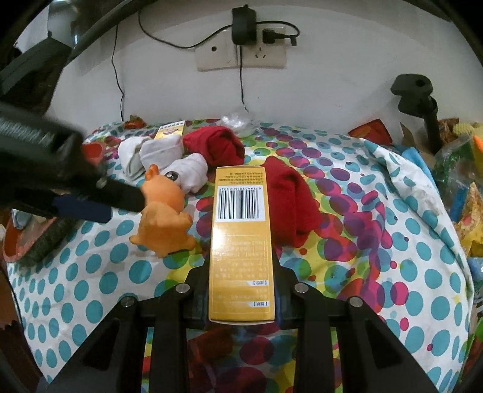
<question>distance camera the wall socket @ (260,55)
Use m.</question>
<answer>Around 0.245 m.</answer>
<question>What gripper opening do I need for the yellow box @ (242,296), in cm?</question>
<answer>Around 2.9 cm.</answer>
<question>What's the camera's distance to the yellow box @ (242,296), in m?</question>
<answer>Around 0.075 m.</answer>
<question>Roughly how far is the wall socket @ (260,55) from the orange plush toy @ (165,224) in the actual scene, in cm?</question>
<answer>Around 31.2 cm.</answer>
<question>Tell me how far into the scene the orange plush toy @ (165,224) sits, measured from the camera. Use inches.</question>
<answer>Around 5.1 in.</answer>
